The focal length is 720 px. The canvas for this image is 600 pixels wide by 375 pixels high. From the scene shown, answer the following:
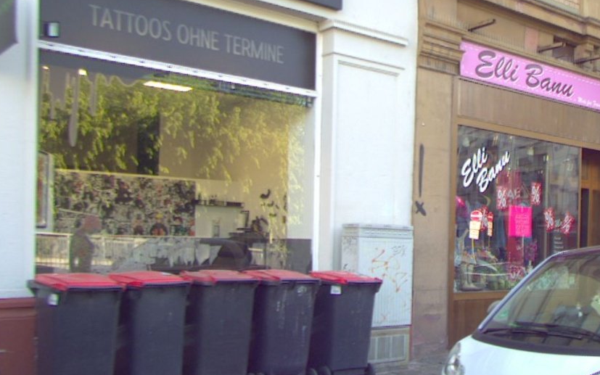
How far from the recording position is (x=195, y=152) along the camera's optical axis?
12.3 metres

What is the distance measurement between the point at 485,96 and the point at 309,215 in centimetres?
284

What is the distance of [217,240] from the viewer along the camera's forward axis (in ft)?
34.7

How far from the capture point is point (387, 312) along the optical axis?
756 centimetres

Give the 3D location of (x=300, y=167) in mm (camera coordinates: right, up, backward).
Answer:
(12, 215, -8145)

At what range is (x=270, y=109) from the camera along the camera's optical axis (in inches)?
406

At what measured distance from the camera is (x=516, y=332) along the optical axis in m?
4.38

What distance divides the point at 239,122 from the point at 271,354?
17.4 feet

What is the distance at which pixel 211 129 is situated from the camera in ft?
38.7

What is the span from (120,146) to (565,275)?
1197 cm

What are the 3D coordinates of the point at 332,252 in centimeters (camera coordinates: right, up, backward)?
(36, -67, -769)

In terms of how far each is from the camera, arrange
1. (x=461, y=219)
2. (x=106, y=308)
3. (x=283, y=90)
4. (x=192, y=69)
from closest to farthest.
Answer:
(x=106, y=308) → (x=192, y=69) → (x=283, y=90) → (x=461, y=219)

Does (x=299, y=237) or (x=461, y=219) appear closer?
(x=299, y=237)

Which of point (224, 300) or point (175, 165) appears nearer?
point (224, 300)

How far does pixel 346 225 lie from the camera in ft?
25.1

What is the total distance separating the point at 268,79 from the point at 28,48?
233cm

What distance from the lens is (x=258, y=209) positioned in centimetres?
1044

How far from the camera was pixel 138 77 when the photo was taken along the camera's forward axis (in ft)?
22.4

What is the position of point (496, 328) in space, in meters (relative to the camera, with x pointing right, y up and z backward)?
(1.29, -0.89, -4.57)

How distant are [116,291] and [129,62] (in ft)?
7.37

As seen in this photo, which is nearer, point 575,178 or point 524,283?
point 524,283

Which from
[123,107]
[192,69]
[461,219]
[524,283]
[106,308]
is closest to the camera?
[524,283]

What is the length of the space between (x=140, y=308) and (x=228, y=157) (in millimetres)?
5702
